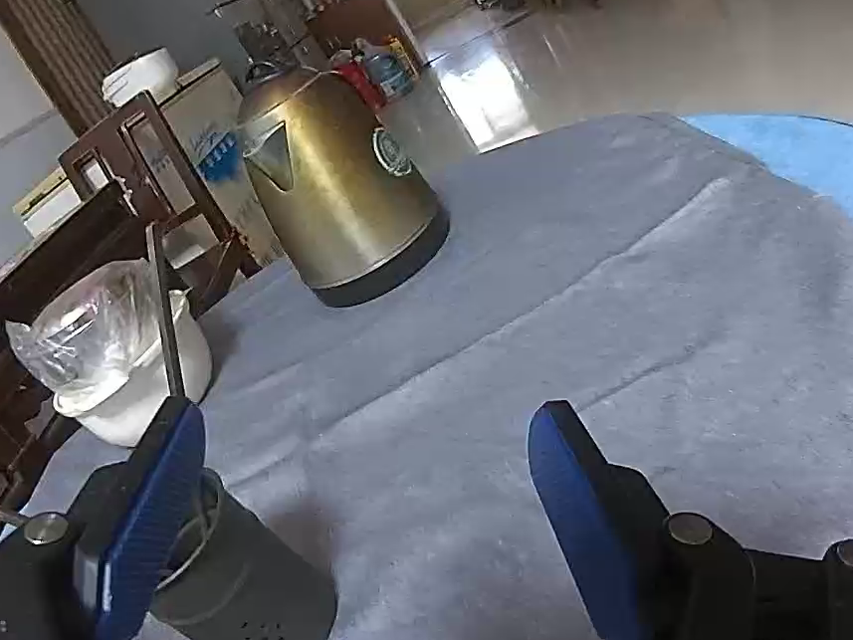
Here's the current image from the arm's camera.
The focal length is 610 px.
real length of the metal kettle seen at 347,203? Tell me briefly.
8.9 in or so.
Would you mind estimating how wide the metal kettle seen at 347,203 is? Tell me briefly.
About 5.5 in.
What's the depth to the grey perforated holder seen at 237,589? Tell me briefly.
Somewhere near 9.7 in.
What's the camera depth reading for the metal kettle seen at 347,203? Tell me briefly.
Depth: 21.5 in.
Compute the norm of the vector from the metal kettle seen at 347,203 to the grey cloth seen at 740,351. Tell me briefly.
It comes to 13.9 in.
